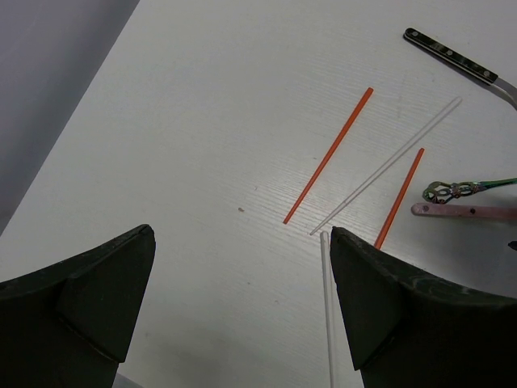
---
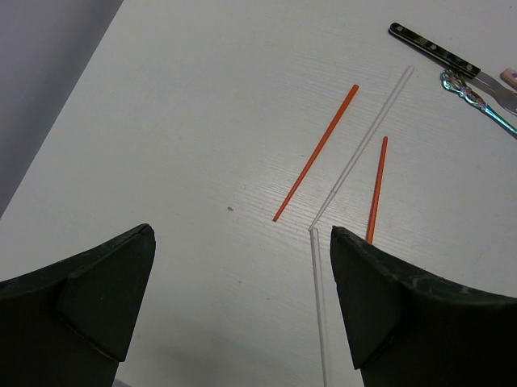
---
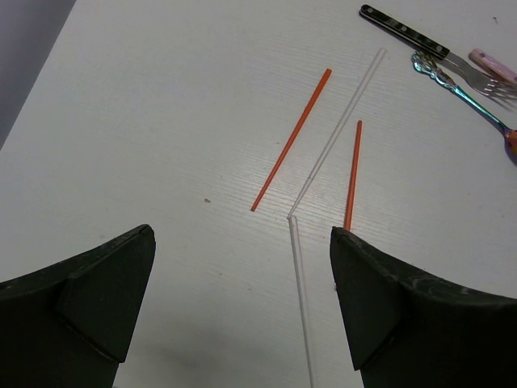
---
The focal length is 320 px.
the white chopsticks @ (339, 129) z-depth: 35.6 centimetres
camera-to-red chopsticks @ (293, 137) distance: 35.6 centimetres
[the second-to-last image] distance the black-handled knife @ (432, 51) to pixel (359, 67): 8.4 centimetres
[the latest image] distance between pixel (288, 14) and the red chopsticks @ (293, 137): 16.2 centimetres
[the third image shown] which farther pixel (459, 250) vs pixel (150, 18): pixel (150, 18)
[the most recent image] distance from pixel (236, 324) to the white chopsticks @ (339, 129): 23.7 centimetres
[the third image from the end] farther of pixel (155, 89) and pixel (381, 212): pixel (155, 89)
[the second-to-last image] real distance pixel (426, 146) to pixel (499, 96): 10.5 centimetres
